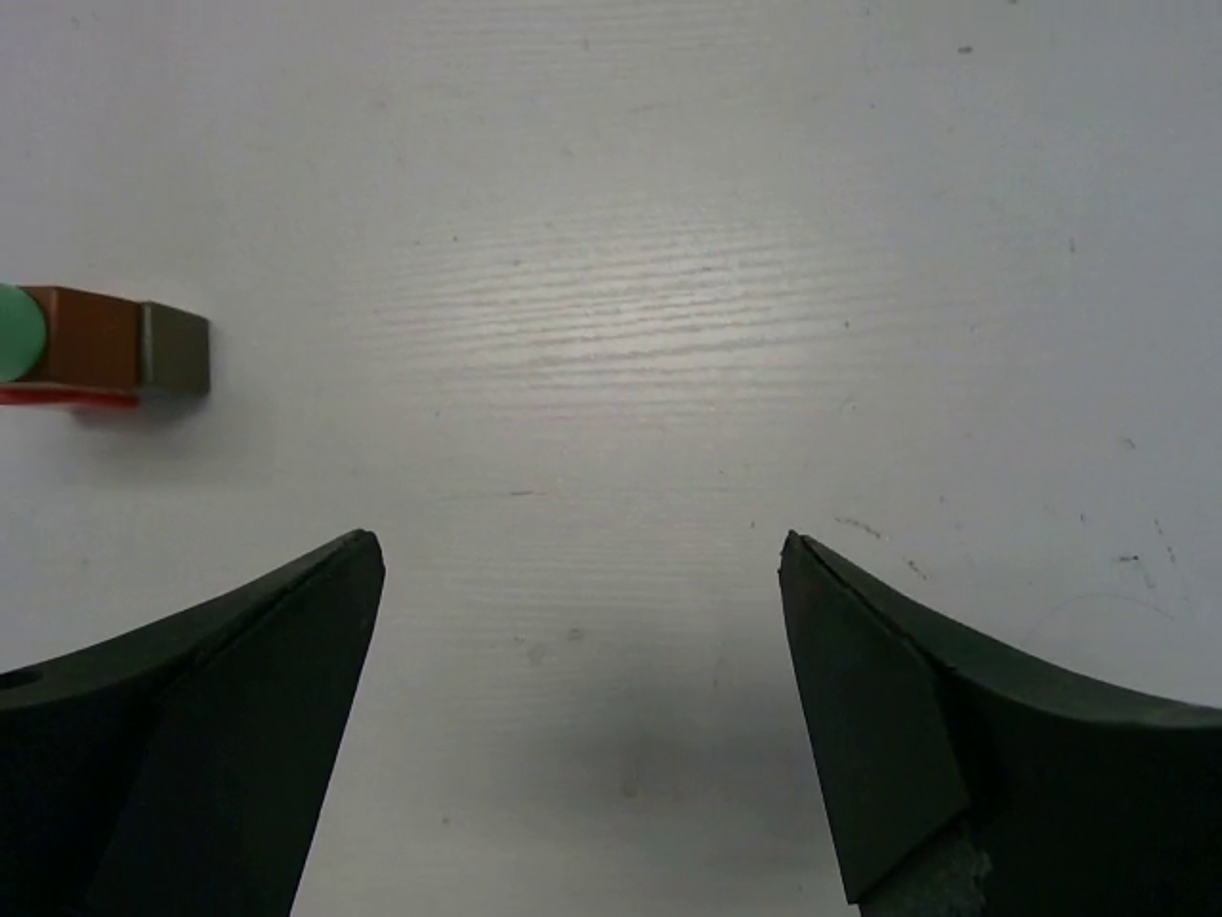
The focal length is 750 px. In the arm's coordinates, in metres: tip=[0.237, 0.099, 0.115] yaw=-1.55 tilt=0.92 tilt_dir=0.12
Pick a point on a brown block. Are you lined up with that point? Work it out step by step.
Brown block: pixel (90, 352)
Where the gripper would land if lowered vertically: (634, 528)
Offset right in the picture ≈ -0.167 m
Offset up in the picture ≈ 0.055 m
Picture right, in the arm's axes = (cos(yaw), sin(yaw)) = (cos(-1.55), sin(-1.55)) = (0.021, -1.000)
Picture up, in the arm's axes = (-sin(yaw), cos(yaw)) = (1.000, 0.021)
Move = offset right × picture right + offset up × picture up = -0.167 × (0.021, -1.000) + 0.055 × (1.000, 0.021) = (0.051, 0.168) m
New position = tip + move = (0.237, 0.099) + (0.051, 0.168) = (0.288, 0.267) m
Length of the move = √(0.051² + 0.168²) = 0.176 m
Lined up (within 0.02 m)? 0.176 ≥ 0.02, so no
